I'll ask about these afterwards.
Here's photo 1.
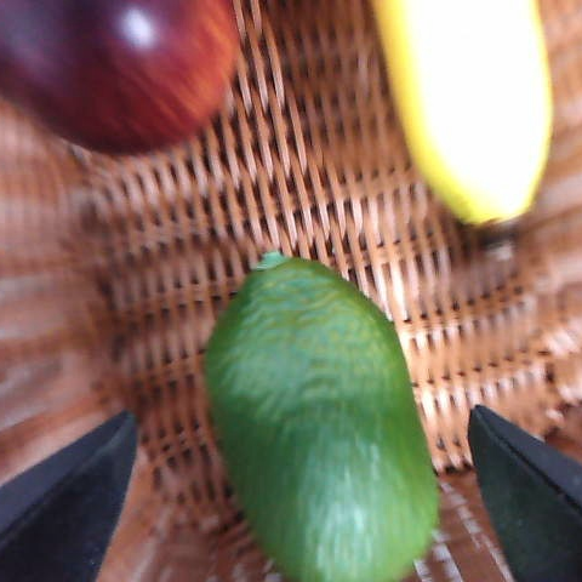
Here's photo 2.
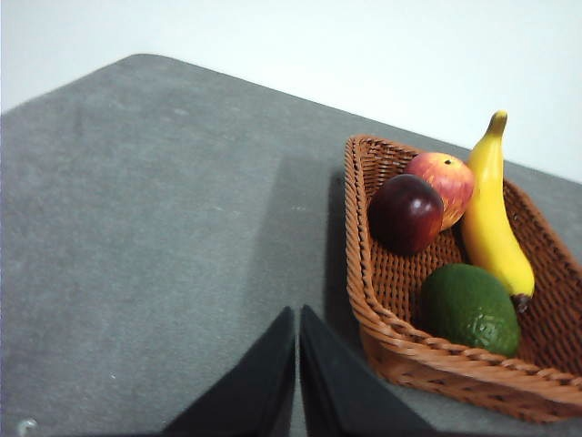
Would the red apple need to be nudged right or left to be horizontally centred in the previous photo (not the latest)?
right
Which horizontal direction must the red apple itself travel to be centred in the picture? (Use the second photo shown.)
left
